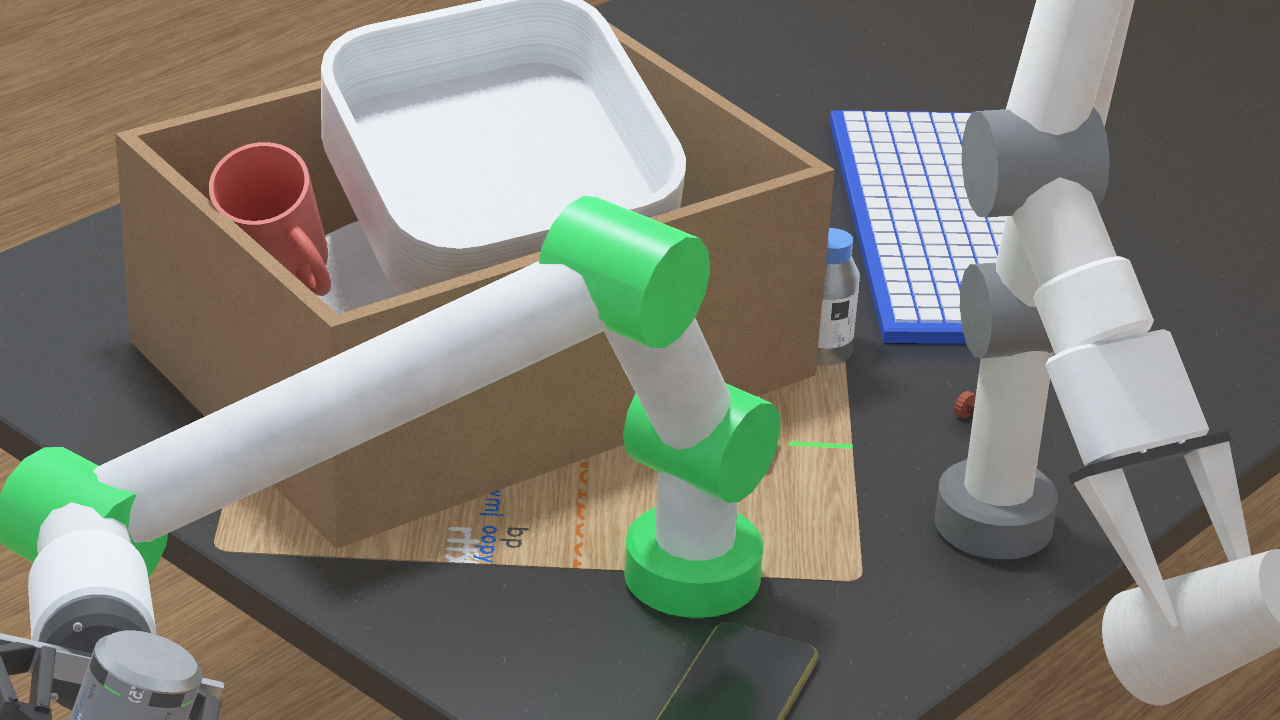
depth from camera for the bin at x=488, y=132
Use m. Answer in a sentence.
In camera coordinates, the bin at x=488, y=132 has a depth of 1.89 m.
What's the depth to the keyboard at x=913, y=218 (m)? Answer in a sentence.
The camera sees the keyboard at x=913, y=218 at a depth of 2.10 m.
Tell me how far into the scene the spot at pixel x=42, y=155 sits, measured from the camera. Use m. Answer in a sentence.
The spot at pixel x=42, y=155 has a depth from the camera of 3.55 m.
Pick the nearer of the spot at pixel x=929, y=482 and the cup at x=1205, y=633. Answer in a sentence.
Of the spot at pixel x=929, y=482 and the cup at x=1205, y=633, the one in front from the camera's view is the cup at x=1205, y=633.
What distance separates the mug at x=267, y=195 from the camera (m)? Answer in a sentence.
The camera is separated from the mug at x=267, y=195 by 1.83 m.
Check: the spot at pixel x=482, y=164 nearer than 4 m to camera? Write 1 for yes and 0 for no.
1
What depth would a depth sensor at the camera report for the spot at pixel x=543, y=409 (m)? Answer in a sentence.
Measured from the camera, the spot at pixel x=543, y=409 is 1.78 m away.
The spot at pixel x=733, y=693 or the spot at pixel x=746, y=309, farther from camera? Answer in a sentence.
Ranking the spot at pixel x=733, y=693 and the spot at pixel x=746, y=309 by depth, the farther comes out as the spot at pixel x=746, y=309.
